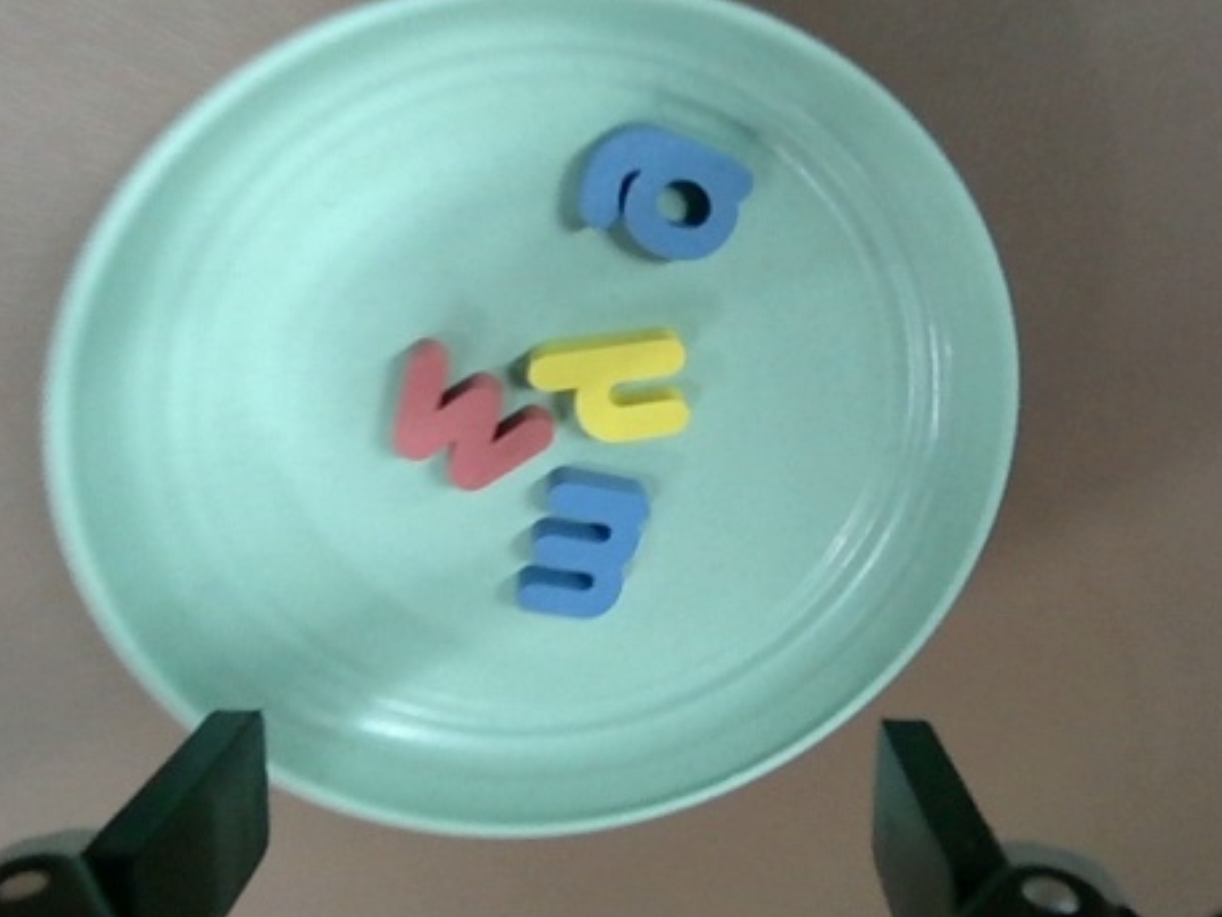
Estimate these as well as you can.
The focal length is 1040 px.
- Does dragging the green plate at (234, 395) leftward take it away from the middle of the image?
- yes
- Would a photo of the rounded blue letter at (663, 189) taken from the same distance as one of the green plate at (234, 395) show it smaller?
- yes
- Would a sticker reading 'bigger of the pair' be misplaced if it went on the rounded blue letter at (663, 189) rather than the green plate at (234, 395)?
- yes
